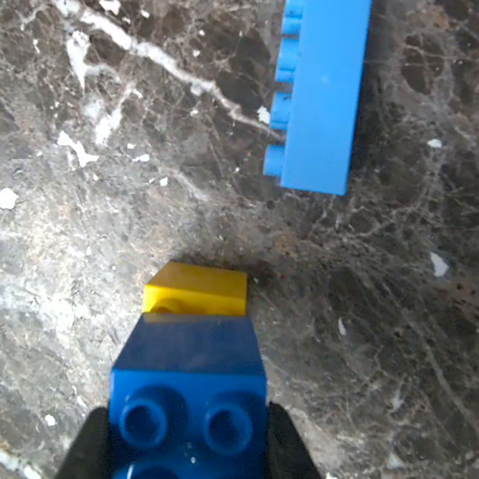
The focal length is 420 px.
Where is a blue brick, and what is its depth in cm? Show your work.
Position in the image: (327, 7)
Edges: (276, 70), (360, 82)
Apparent span = sqrt((360 - 276)**2 + (82 - 70)**2) = 85 px
Real span ~ 2.7 cm
Depth = focal length * real span / apparent span = 420 * 2.7 / 85 = 13.3 cm
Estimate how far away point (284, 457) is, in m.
0.076
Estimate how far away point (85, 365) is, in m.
0.174
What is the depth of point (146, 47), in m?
0.166
